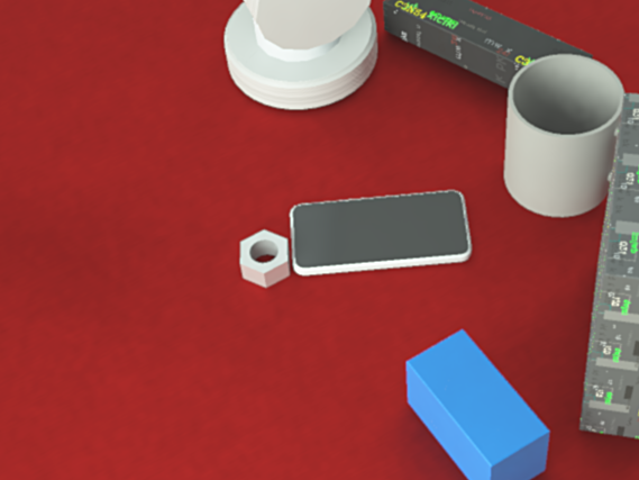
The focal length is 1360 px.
which of the phone located at (380, 233) and point (504, 473) does the camera see from farther away Answer: the phone located at (380, 233)
Range to the mug located at (562, 108)? No need to be exact. Answer: ~117 cm
Give me the range from the camera to point (253, 71). No need to be exact. Answer: ~122 cm
Compare the depth of point (532, 69) and point (585, 2); which is closer to the camera? Answer: point (532, 69)
Need depth of point (350, 29) from the camera. No need to be exact. Answer: ~125 cm
